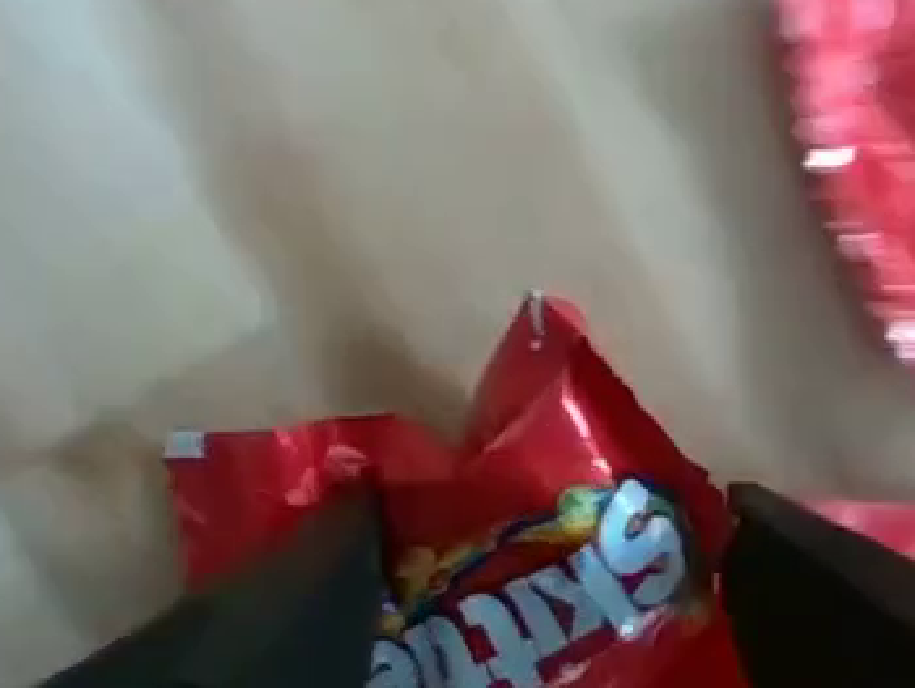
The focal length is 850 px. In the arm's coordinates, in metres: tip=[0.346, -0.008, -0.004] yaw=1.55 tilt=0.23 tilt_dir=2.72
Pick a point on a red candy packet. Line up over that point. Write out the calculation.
Red candy packet: at (518, 597)
Going straight down, the gripper lands at: (564, 518)
Error right in the picture ≈ -0.008 m
Error up in the picture ≈ -0.004 m
Picture right, in the arm's axes = (cos(yaw), sin(yaw)) = (cos(1.55), sin(1.55)) = (0.021, 1.000)
Picture up, in the arm's axes = (-sin(yaw), cos(yaw)) = (-1.000, 0.021)
Move = error right · picture right + error up · picture up = -0.008 · (0.021, 1.000) + (-0.004) · (-1.000, 0.021) = (0.004, -0.008) m
New position = tip + move = (0.346, -0.008) + (0.004, -0.008) = (0.350, -0.016) m
Distance to move = √(0.004² + (-0.008)²) = 0.009 m
Lined up before the move (within 0.02 m)? 0.009 < 0.02, so yes
